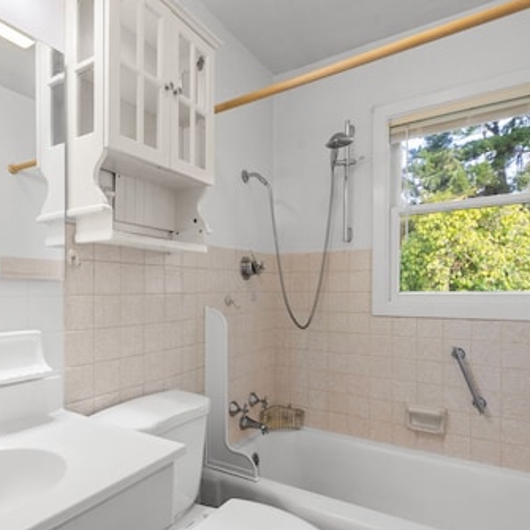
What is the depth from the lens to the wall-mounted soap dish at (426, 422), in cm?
191.7
